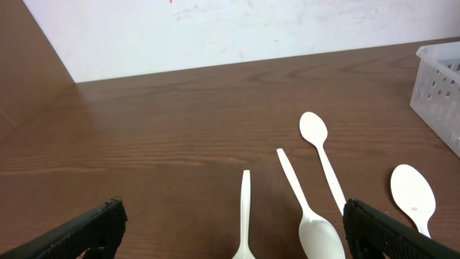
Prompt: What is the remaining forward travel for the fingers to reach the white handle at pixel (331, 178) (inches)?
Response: 6.2 inches.

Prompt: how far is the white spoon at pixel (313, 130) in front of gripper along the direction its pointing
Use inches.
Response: 9.5 inches.

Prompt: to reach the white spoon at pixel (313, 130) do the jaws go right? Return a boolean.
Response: True

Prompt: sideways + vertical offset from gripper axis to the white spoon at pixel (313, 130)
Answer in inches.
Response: 4.8 inches to the right, 3.2 inches down.

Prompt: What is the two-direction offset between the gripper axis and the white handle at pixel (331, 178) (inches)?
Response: 4.8 inches to the right, 4.2 inches down.

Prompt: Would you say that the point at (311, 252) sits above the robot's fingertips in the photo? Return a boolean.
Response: False.

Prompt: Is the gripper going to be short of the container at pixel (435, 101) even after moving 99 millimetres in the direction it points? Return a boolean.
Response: True

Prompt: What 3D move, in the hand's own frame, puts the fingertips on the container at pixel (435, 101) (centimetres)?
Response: 26.6 centimetres to the right, 2.7 centimetres down, 21.8 centimetres forward.

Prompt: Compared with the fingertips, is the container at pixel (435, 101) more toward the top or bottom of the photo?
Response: Top.

